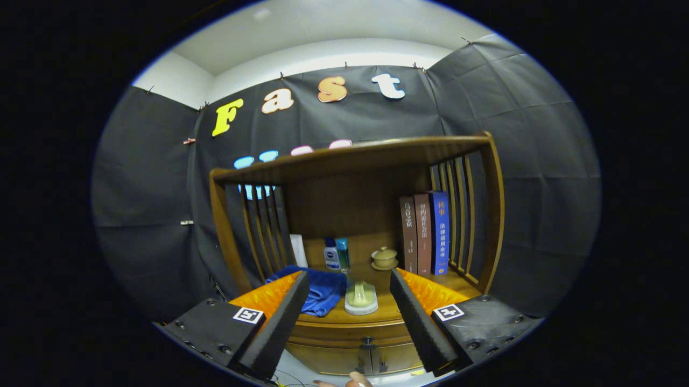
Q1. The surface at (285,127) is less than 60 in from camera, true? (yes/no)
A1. yes

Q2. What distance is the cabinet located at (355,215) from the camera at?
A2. roughly 23.9 in

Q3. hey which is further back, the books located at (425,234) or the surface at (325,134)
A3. the surface at (325,134)

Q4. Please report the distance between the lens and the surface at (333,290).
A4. roughly 15.0 in

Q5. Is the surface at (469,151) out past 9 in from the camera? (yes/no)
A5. yes

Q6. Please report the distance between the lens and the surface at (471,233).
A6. roughly 12.9 in

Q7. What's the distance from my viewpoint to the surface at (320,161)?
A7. roughly 11.7 in

